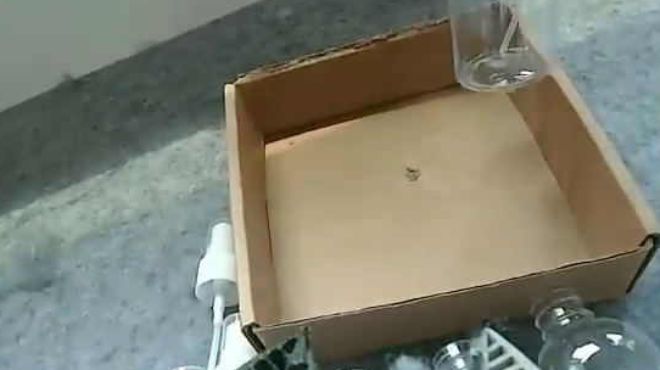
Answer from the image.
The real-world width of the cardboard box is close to 15.3 centimeters.
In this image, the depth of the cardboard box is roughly 26.9 centimeters.
